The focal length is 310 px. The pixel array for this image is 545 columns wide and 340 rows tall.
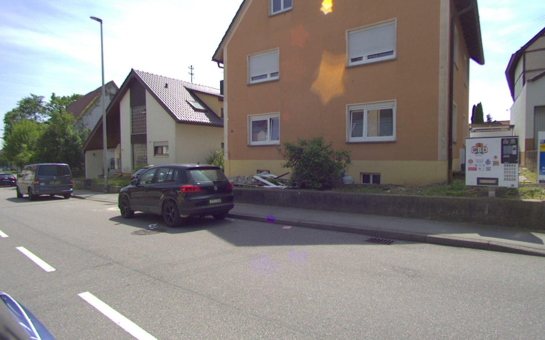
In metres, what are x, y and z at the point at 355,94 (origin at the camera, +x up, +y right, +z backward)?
(2.76, 3.14, -11.73)

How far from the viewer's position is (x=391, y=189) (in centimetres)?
886

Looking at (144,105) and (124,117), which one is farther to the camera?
(124,117)

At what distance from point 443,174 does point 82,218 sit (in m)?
11.7

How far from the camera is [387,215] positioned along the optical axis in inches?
315

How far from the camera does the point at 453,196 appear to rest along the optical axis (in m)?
7.58

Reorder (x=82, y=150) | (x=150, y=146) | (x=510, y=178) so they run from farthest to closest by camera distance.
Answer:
(x=82, y=150), (x=150, y=146), (x=510, y=178)

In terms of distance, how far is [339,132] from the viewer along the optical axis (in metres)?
12.1

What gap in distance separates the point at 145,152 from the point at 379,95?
18092mm

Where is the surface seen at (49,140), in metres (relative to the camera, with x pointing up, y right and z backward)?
(2.76, -21.57, -30.38)

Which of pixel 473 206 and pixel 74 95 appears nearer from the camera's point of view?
pixel 473 206

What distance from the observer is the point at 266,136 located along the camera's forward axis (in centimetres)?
1454

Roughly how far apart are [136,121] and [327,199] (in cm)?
1935

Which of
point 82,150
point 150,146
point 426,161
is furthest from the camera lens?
point 82,150

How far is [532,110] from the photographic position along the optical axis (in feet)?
47.7

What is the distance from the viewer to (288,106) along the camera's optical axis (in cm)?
1348

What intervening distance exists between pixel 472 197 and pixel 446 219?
0.87m

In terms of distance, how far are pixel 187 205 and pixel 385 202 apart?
5013 mm

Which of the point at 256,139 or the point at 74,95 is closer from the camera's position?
the point at 256,139

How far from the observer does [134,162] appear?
24219mm

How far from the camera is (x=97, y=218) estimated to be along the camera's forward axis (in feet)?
32.7

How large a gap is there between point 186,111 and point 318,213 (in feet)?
50.4

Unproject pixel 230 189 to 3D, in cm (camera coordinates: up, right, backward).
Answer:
(-52, -119, -883)
